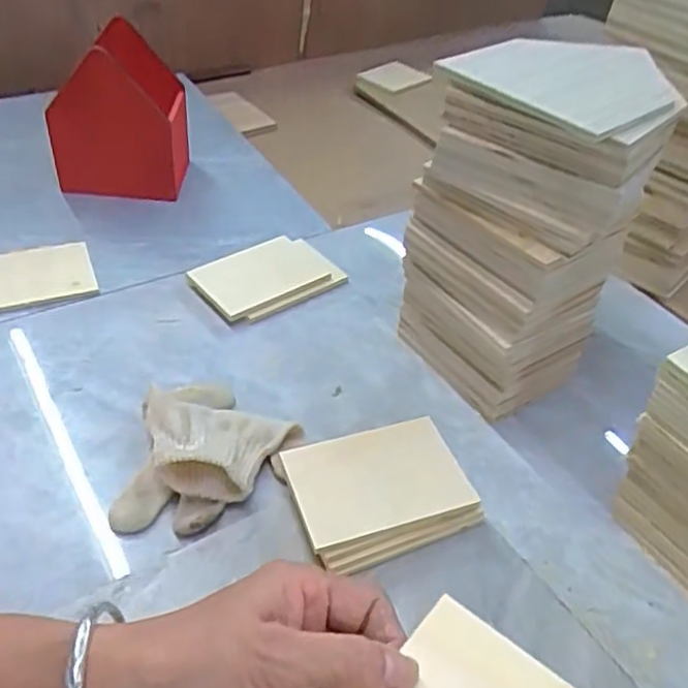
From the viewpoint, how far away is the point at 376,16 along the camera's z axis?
129.5cm

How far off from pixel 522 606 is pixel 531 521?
68 millimetres

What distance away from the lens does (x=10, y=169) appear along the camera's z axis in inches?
29.40

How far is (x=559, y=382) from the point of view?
55.4cm

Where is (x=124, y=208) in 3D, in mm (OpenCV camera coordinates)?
(-226, -140, 720)

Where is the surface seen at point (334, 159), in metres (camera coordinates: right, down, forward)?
(-0.013, -0.250, 0.947)

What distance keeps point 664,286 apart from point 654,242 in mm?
61

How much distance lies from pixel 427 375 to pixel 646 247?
0.237 metres

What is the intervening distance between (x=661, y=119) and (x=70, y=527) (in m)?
0.434

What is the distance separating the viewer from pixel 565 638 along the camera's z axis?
1.330 ft

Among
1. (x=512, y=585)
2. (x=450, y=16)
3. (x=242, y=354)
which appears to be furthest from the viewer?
(x=450, y=16)

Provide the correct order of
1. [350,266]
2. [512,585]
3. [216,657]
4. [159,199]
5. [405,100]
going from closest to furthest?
[216,657] → [512,585] → [350,266] → [159,199] → [405,100]

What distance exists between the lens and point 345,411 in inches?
21.36

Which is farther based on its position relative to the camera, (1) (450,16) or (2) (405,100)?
(1) (450,16)

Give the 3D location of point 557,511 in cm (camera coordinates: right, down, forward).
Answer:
(14.5, 11.4, 47.7)

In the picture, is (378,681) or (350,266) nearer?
(378,681)

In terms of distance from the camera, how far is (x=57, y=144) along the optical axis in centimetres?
70.1

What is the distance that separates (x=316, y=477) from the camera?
44.9cm

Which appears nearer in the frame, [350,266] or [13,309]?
[13,309]

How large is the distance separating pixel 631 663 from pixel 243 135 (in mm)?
709

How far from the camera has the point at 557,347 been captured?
514 mm

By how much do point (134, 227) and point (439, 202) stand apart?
35.4cm

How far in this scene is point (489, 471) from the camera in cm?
49.7
